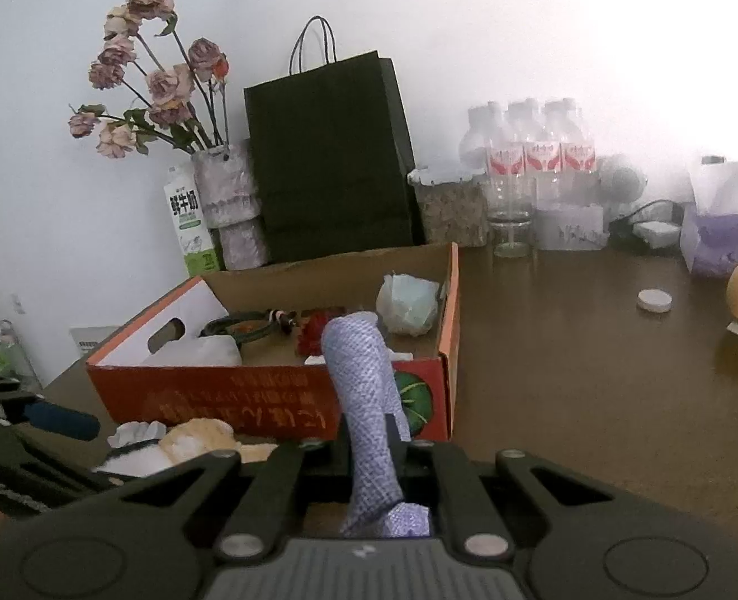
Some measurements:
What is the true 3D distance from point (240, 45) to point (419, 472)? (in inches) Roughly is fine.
33

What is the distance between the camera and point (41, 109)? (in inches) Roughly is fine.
34

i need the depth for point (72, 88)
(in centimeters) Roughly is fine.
81

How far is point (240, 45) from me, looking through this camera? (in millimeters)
685

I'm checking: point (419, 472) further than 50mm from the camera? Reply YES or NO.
YES

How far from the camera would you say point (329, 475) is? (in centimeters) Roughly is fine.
9

